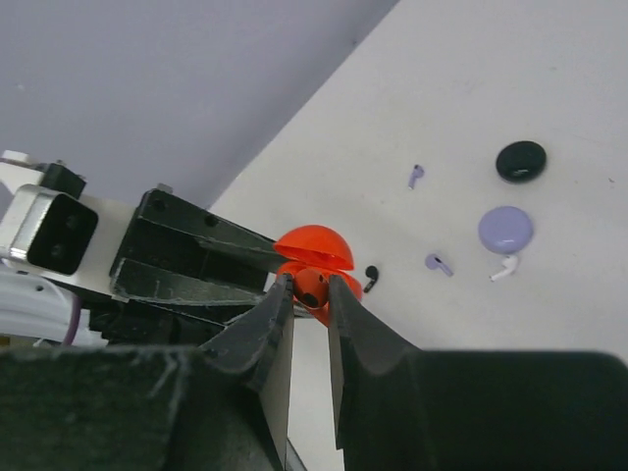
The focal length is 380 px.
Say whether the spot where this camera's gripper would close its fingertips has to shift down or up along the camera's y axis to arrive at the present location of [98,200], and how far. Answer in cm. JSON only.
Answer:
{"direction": "up", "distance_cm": 4.1}

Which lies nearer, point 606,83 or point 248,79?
point 606,83

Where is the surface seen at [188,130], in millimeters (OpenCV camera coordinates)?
(-229, -194, 687)

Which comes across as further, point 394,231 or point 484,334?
point 394,231

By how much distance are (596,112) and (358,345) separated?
0.456 metres

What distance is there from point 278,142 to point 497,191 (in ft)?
1.279

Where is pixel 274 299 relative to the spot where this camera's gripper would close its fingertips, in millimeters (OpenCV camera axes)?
(-11, 1, -36)

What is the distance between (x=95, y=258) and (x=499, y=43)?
55.3cm

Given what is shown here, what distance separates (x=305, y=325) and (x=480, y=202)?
24.6cm

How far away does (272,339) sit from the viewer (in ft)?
0.278

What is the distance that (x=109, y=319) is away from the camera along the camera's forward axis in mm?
347

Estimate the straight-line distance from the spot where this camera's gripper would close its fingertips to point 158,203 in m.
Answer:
0.132

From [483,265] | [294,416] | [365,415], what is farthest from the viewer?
[294,416]

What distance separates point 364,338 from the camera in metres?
0.086

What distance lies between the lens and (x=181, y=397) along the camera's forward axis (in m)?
0.032

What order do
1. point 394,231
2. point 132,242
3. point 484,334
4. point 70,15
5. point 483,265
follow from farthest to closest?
point 70,15, point 394,231, point 483,265, point 484,334, point 132,242

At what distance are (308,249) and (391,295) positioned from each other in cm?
25.6

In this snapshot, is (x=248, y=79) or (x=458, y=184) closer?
(x=458, y=184)

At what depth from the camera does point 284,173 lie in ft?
2.057

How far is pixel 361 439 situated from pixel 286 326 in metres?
0.039

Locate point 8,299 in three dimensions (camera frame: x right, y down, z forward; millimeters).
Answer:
(-276, 55, 339)

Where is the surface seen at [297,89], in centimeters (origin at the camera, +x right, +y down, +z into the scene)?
(-3.5, -29.7, 76.2)

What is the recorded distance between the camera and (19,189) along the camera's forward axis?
200mm

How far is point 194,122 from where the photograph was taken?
68.4 cm

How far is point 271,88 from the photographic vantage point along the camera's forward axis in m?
0.731

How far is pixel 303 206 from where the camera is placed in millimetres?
565

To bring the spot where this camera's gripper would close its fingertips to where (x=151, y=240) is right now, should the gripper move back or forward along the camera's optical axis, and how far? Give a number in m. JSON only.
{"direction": "forward", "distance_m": 0.088}
